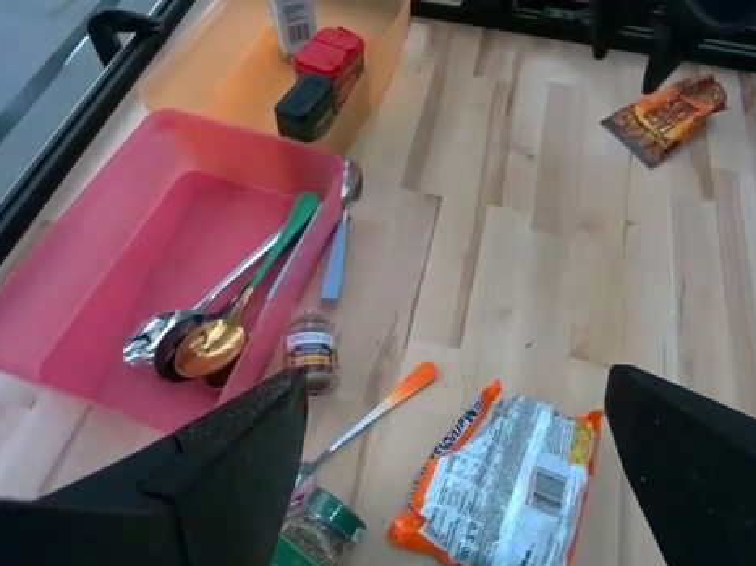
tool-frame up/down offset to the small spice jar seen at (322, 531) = 7.5 inches down.
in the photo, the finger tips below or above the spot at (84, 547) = Above.
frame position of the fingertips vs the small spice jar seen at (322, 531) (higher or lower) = Higher.
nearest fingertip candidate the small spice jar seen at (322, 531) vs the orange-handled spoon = The small spice jar.
